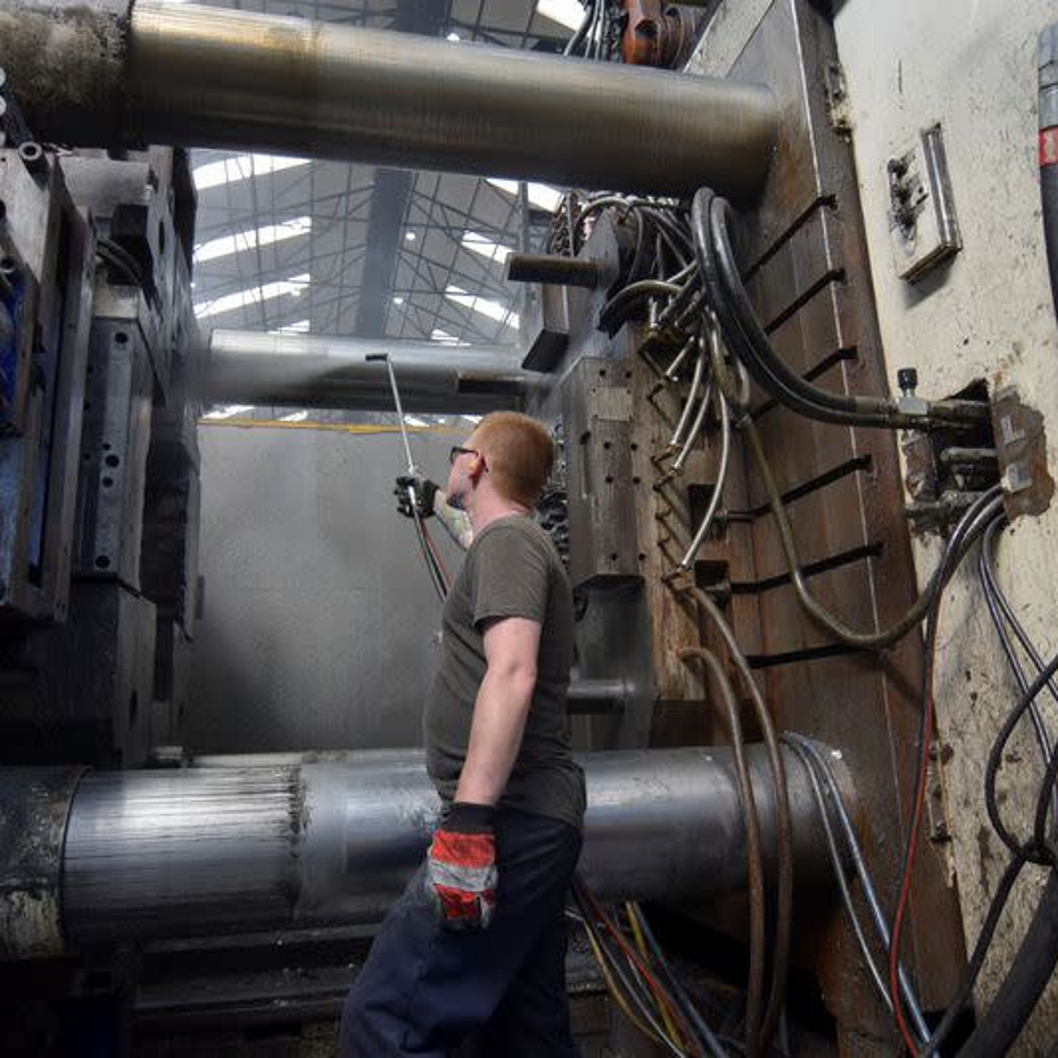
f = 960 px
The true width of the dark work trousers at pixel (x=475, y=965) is 0.44 metres.
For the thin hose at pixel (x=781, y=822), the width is 0.03 metres.
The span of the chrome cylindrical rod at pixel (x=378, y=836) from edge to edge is 0.34 metres.
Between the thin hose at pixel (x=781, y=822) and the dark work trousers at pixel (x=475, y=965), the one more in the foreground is the dark work trousers.
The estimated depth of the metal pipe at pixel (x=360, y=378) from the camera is 4.67 metres.
